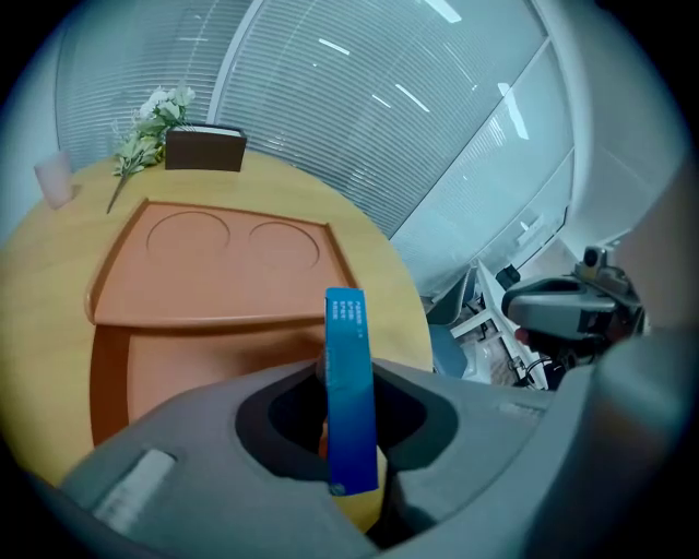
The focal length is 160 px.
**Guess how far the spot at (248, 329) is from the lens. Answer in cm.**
Depth: 15.0 cm.

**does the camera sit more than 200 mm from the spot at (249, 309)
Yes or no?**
no

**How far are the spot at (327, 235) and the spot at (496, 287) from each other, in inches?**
They're about 63.3 in apart.

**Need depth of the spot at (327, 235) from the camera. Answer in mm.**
I'd say 230 mm.

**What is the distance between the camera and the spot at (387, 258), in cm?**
Approximately 44.2 cm.

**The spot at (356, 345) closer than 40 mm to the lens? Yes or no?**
no

